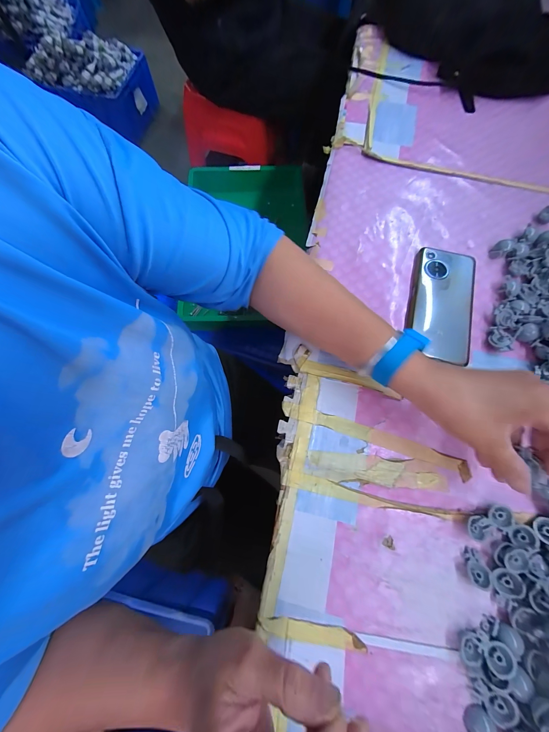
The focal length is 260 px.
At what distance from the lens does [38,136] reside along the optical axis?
0.473 ft

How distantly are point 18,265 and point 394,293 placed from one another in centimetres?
37.9

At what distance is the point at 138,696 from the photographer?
216 millimetres

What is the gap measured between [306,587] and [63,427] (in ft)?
0.895

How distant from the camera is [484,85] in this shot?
0.464 meters

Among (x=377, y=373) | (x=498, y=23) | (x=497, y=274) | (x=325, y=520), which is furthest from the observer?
(x=498, y=23)

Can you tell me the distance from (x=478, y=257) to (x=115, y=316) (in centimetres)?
46.6

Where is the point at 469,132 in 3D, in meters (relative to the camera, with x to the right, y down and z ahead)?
(0.337, -0.404, 0.451)

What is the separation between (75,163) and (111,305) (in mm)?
85

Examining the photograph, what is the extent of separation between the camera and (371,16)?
567mm

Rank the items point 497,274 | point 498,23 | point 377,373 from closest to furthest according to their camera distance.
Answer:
point 377,373
point 497,274
point 498,23

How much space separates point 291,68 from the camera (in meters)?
0.730

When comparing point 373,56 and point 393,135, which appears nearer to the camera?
point 393,135

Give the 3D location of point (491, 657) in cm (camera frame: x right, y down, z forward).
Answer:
(20.1, 27.0, 24.1)

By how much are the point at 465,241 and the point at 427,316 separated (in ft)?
0.496

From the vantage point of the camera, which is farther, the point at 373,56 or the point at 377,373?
the point at 373,56

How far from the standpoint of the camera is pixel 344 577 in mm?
270

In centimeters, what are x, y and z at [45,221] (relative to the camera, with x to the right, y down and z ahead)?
(-13.1, -8.3, 14.9)

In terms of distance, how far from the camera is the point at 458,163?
1.418 feet

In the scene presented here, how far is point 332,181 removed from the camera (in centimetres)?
42.3

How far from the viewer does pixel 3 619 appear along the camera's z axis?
6.45 inches

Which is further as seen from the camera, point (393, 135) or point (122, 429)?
point (393, 135)

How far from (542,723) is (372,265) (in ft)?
1.558
